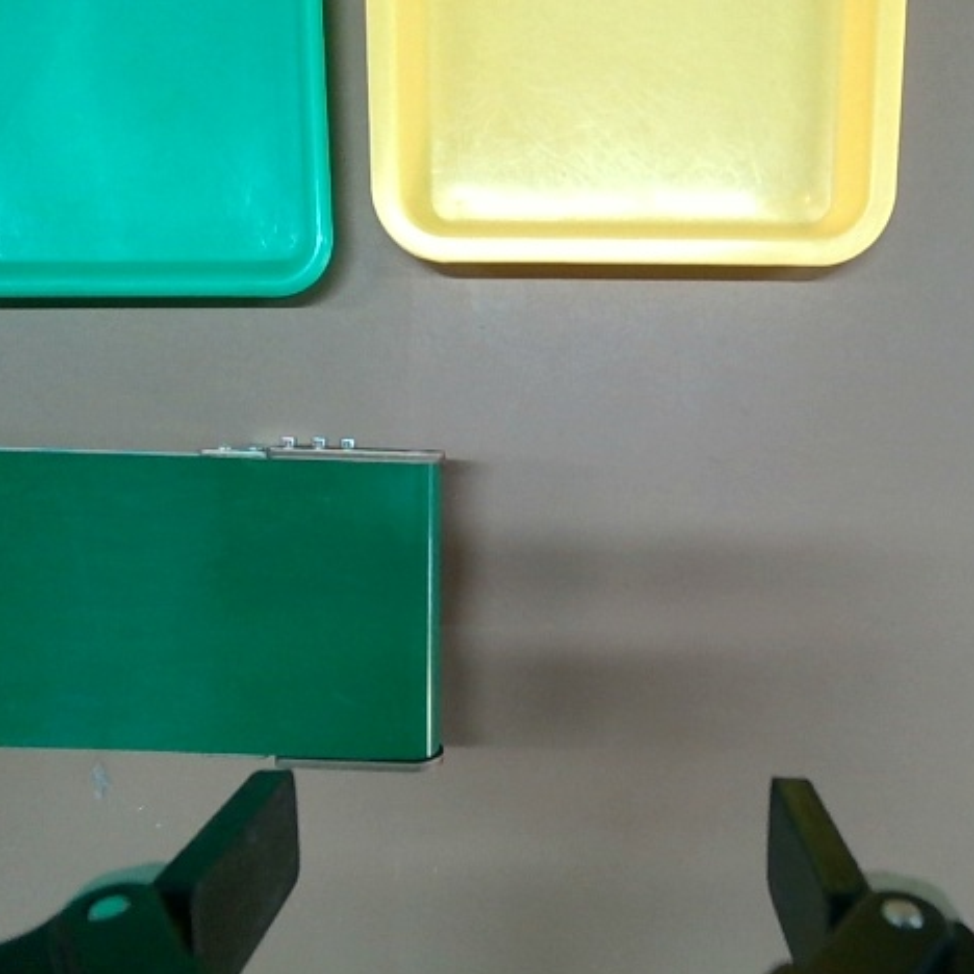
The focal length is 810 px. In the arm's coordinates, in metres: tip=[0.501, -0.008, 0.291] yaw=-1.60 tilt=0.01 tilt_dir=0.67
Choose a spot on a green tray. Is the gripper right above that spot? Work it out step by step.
Green tray: pixel (121, 148)
Where the gripper would land: (573, 552)
Offset right in the picture ≈ -0.239 m
Offset up in the picture ≈ 0.221 m
Picture right, in the arm's axes = (cos(yaw), sin(yaw)) = (cos(-1.60), sin(-1.60)) = (-0.029, -1.000)
Picture up, in the arm's axes = (-sin(yaw), cos(yaw)) = (1.000, -0.029)
Move = offset right · picture right + offset up · picture up = -0.239 · (-0.029, -1.000) + 0.221 · (1.000, -0.029) = (0.228, 0.233) m
Goal = tip + move = (0.501, -0.008) + (0.228, 0.233) = (0.729, 0.225) m
Distance to move = √(0.228² + 0.233²) = 0.326 m
Lined up (within 0.02 m)? 0.326 ≥ 0.02, so no
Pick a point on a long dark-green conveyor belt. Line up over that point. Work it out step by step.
Long dark-green conveyor belt: pixel (173, 604)
Where the gripper would land: (573, 552)
Offset right in the picture ≈ -0.194 m
Offset up in the picture ≈ -0.013 m
Picture right, in the arm's axes = (cos(yaw), sin(yaw)) = (cos(-1.60), sin(-1.60)) = (-0.029, -1.000)
Picture up, in the arm's axes = (-sin(yaw), cos(yaw)) = (1.000, -0.029)
Move = offset right · picture right + offset up · picture up = -0.194 · (-0.029, -1.000) + (-0.013) · (1.000, -0.029) = (-0.007, 0.194) m
Goal = tip + move = (0.501, -0.008) + (-0.007, 0.194) = (0.494, 0.186) m
Distance to move = √((-0.007)² + 0.194²) = 0.194 m
Lined up to begin with (within 0.02 m)? 0.194 ≥ 0.02, so no
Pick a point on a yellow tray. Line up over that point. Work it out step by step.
Yellow tray: pixel (631, 125)
Where the gripper would land: (573, 552)
Offset right in the picture ≈ 0.033 m
Offset up in the picture ≈ 0.229 m
Picture right, in the arm's axes = (cos(yaw), sin(yaw)) = (cos(-1.60), sin(-1.60)) = (-0.029, -1.000)
Picture up, in the arm's axes = (-sin(yaw), cos(yaw)) = (1.000, -0.029)
Move = offset right · picture right + offset up · picture up = 0.033 · (-0.029, -1.000) + 0.229 · (1.000, -0.029) = (0.228, -0.040) m
Goal = tip + move = (0.501, -0.008) + (0.228, -0.040) = (0.729, -0.048) m
Distance to move = √(0.228² + (-0.040)²) = 0.231 m
Lined up to begin with (within 0.02 m)? 0.231 ≥ 0.02, so no
